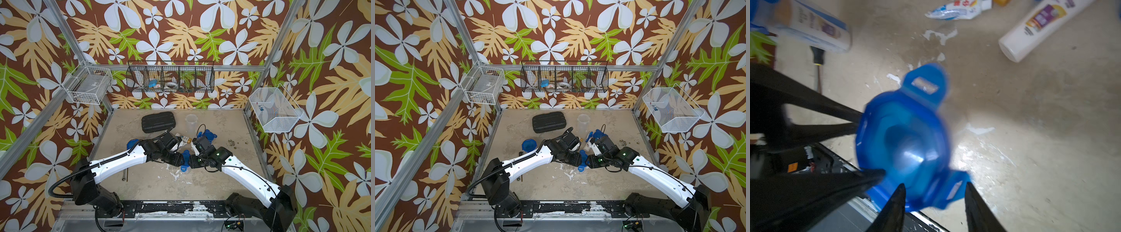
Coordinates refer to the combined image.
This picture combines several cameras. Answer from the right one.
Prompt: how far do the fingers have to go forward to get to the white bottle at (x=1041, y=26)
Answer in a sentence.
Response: The along-axis distance from the fingertips to the white bottle at (x=1041, y=26) works out to 5.0 inches.

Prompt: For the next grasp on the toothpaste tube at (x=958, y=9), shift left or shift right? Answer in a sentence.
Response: To grasp the toothpaste tube at (x=958, y=9), the jaws have to slide right.

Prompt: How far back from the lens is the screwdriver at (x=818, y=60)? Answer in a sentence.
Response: The screwdriver at (x=818, y=60) has a depth from the camera of 13.1 inches.

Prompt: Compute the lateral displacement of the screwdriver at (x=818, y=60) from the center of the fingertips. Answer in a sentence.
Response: The arm's lateral step to align the jaws with the screwdriver at (x=818, y=60) is 11.8 inches left.

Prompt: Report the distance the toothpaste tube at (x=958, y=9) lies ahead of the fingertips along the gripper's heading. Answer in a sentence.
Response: The forward offset of the toothpaste tube at (x=958, y=9) from the gripper's fingertips along the tool axis is 7.4 inches.

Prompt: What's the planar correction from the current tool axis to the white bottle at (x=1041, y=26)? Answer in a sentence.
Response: Pointing the fingers straight at the white bottle at (x=1041, y=26) calls for a shift of 5.1 inches right and 4.3 inches up.

